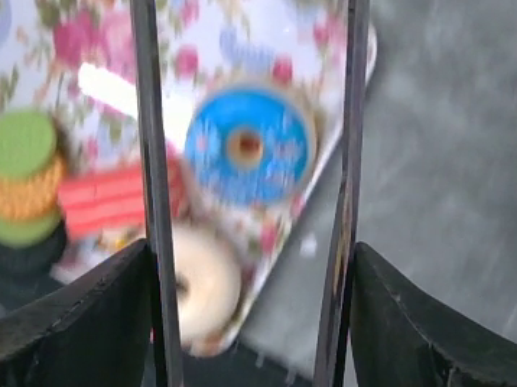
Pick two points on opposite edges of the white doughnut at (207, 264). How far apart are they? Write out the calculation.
Actual size: about 6.0 cm
Edge pixels: (204, 229), (212, 334)
Size in pixels = sqrt((212 - 204)^2 + (334 - 229)^2) = 105 px
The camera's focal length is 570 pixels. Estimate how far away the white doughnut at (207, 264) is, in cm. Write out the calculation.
Depth = focal length * actual size / size in pixels = 570 * 6.0 / 105 = 32.6 cm
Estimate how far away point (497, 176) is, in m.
0.297
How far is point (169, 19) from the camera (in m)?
0.313
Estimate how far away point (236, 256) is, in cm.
33.2
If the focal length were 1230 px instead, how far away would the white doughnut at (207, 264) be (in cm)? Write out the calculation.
Depth = focal length * actual size / size in pixels = 1230 * 6.0 / 105 = 70.3 cm
